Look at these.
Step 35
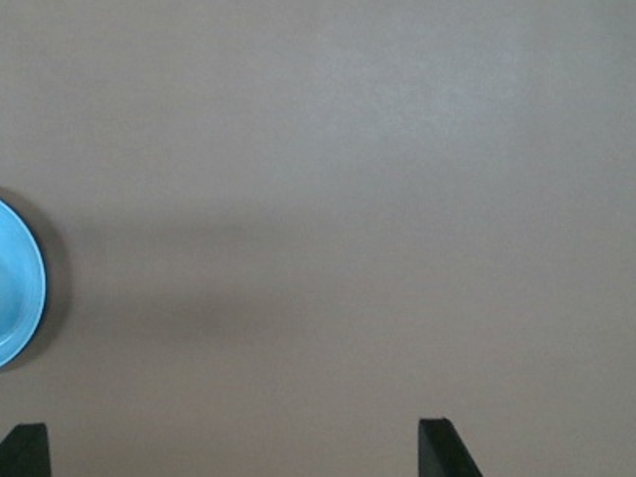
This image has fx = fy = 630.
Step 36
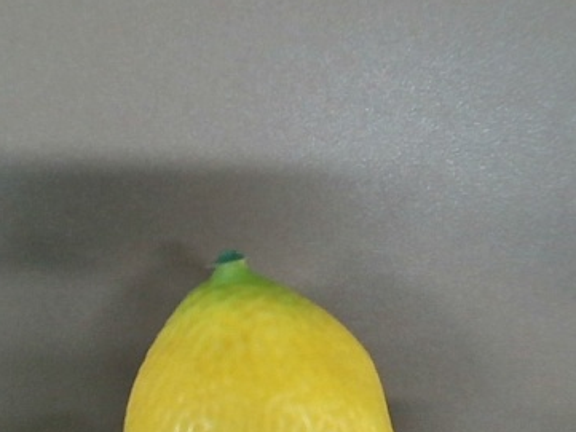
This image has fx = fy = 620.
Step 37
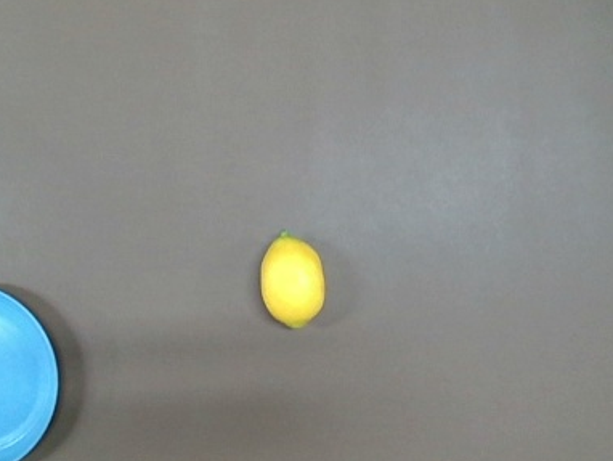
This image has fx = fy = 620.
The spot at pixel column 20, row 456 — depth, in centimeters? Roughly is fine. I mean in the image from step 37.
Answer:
61cm
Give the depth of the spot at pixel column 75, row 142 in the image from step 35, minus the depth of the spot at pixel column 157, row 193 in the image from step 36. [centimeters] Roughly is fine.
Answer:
43cm
